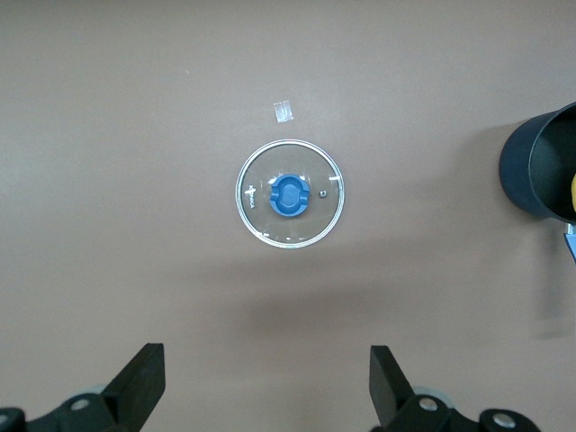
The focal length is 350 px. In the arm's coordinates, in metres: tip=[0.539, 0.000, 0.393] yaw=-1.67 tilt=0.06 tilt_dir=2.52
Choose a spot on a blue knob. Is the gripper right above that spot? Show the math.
Blue knob: at (291, 191)
Going straight down, the gripper lands at: (292, 223)
Offset right in the image ≈ 0.001 m
Offset up in the image ≈ 0.054 m
Image right, in the arm's axes = (cos(yaw), sin(yaw)) = (cos(-1.67), sin(-1.67)) = (-0.099, -0.995)
Image up, in the arm's axes = (-sin(yaw), cos(yaw)) = (0.995, -0.099)
Move = offset right × image right + offset up × image up = 0.001 × (-0.099, -0.995) + 0.054 × (0.995, -0.099) = (0.054, -0.006) m
Goal = tip + move = (0.539, 0.000) + (0.054, -0.006) = (0.593, -0.006) m
Distance to move = √(0.054² + (-0.006)²) = 0.054 m
Lined up (within 0.02 m)? 0.054 ≥ 0.02, so no
